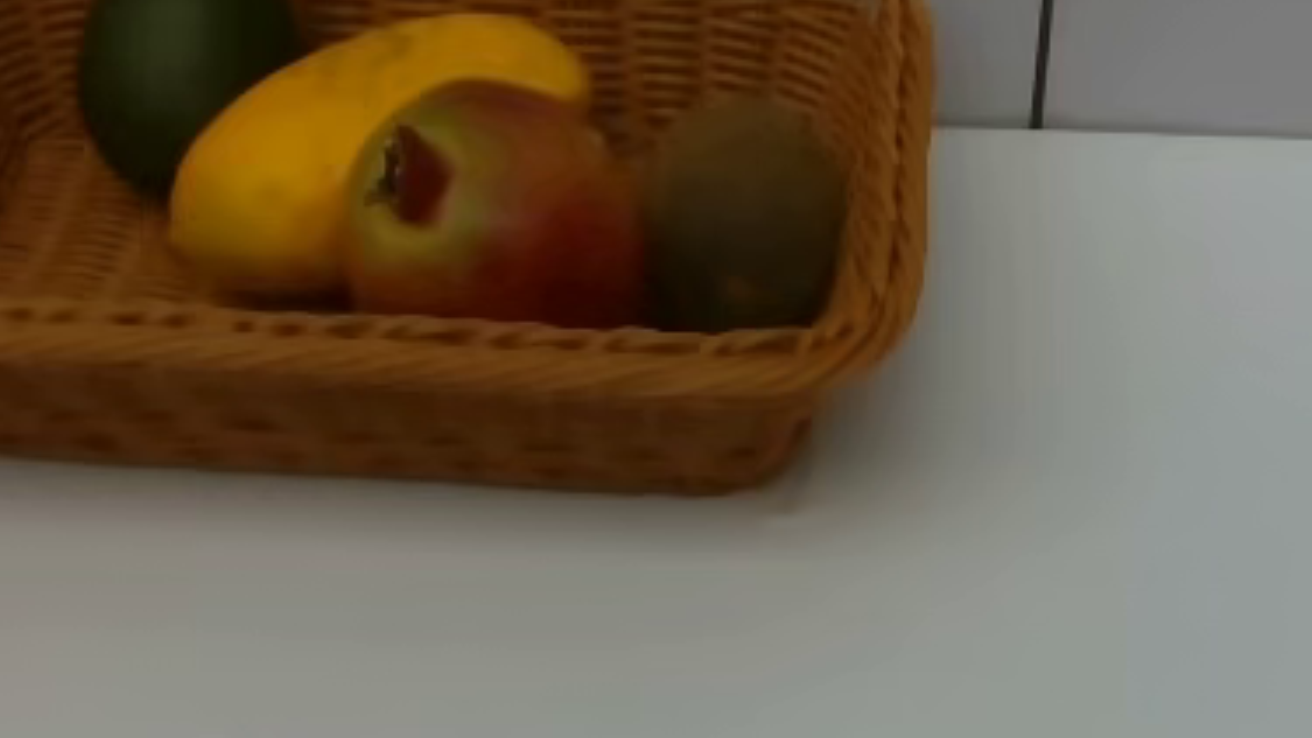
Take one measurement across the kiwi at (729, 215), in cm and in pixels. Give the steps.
Real size ≈ 5.3 cm
Endpoints: (645, 215), (844, 215)
Size in the image = 844 - 645 = 199 px
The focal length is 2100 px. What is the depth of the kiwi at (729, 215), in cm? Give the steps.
Distance = focal length * real size / size in the image = 2100 * 5.3 / 199 = 55.9 cm
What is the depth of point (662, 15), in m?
0.641
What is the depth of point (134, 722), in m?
0.499
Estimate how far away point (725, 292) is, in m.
0.551
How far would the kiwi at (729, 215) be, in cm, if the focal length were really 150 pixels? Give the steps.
Distance = focal length * real size / size in the image = 150 * 5.3 / 199 = 4.0 cm
